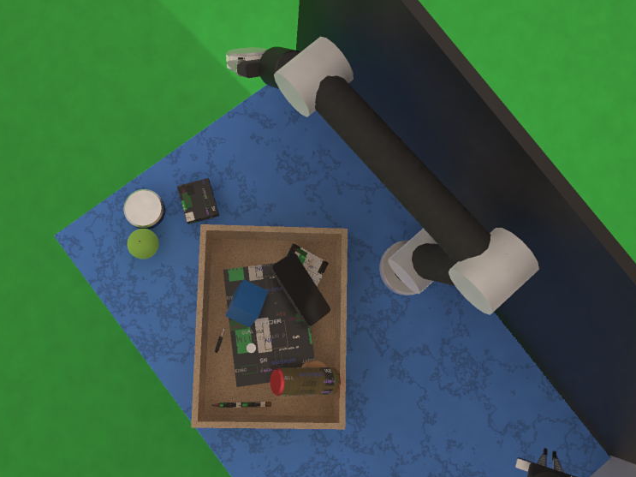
Input: depth of the pen seen at 243,404
Report lengths in m. Leave out the unit.
Output: 1.39
Input: how far apart the spot at pixel 633,337 and the phone seen at 300,289
Report lengths in m. Leave out the unit.
Output: 0.63
Input: Out of the spot at pixel 633,337 and the can seen at 305,381, which is closer in?
Output: spot at pixel 633,337
Input: For this image, is the camera closer to the spot at pixel 499,104 or not, when compared with the phone seen at 300,289?
Output: yes
Input: What depth does the camera see the spot at pixel 395,242 at? Report lengths in m. Leave out the unit.
Output: 1.47
Input: Could you work out the distance between the pen seen at 243,404 and the can seen at 305,381? Report lengths in m. Leave out the unit.
Output: 0.20
Input: What's the distance between the spot at pixel 395,242 and the spot at pixel 218,419? Report lengths in m. Leave out the unit.
Output: 0.54
Input: How far off is the spot at pixel 187,120 from whoever took this picture? Report lengths in m. Leave out the unit.
Output: 2.18
